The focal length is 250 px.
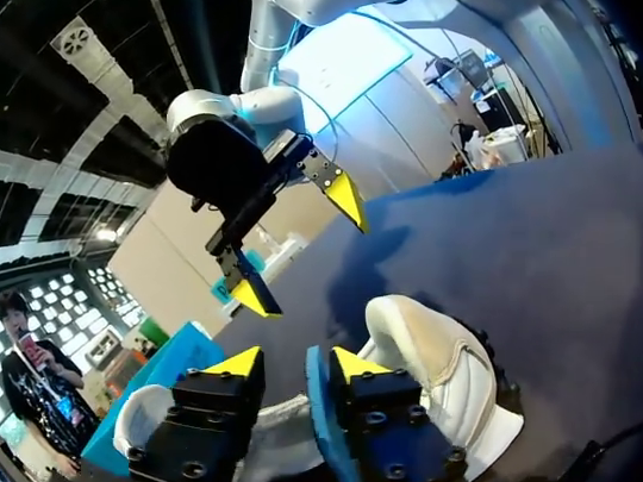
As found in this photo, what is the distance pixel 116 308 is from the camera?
5211 mm

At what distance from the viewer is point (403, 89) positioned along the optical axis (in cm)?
224.6

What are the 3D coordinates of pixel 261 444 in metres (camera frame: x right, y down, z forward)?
(-0.034, 0.126, 0.115)

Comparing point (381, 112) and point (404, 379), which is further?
point (381, 112)

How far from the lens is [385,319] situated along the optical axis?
103mm

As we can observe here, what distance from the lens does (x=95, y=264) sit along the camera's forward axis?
17.688 ft

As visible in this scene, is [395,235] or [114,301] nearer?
[395,235]

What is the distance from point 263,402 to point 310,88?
1.925 m

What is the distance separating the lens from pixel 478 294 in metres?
0.208

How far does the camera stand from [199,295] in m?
2.217

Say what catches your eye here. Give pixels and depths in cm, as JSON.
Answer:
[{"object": "white shoe", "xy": [443, 367], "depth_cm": 7.8}, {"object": "blue insole", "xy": [318, 420], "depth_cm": 6.8}]

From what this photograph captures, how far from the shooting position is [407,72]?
2.304 metres

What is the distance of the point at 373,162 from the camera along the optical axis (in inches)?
88.53

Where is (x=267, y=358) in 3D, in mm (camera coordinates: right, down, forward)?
(-97, 217, 421)

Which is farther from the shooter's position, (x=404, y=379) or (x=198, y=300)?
(x=198, y=300)

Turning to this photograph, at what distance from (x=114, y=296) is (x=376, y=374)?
319.51 inches

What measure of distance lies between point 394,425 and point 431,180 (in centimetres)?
273.7

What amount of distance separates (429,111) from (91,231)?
8.760 meters
